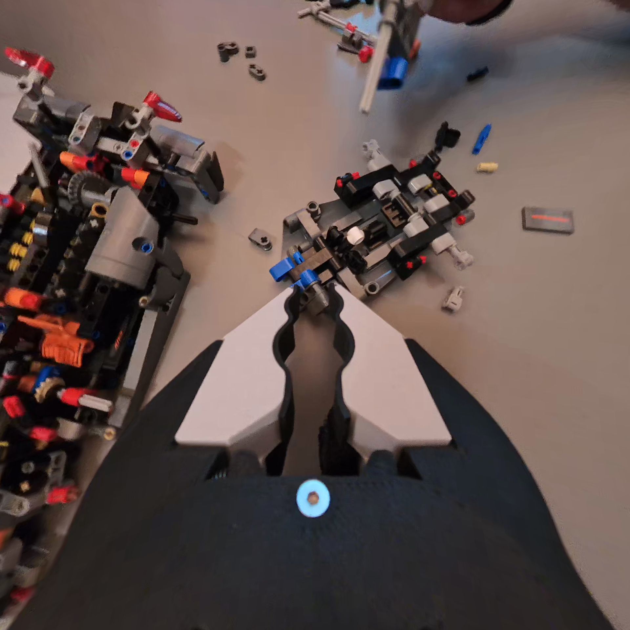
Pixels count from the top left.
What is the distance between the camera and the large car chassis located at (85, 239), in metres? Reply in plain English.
The z-distance from the camera to the large car chassis located at (85, 239) is 0.139 metres.
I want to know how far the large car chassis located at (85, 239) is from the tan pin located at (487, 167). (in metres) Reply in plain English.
In the real scene, the large car chassis located at (85, 239) and the tan pin located at (487, 167) are separated by 0.254 metres, point to point.
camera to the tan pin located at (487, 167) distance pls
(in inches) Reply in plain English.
From the lens, the tan pin located at (487, 167) is about 7.3 inches away.
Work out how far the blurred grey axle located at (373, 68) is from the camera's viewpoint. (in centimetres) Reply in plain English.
Along the camera's viewing axis, the blurred grey axle located at (373, 68) is 10.2 centimetres out.
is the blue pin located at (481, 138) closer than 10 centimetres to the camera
No.
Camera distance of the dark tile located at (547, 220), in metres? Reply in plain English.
The depth of the dark tile located at (547, 220) is 0.179 metres.
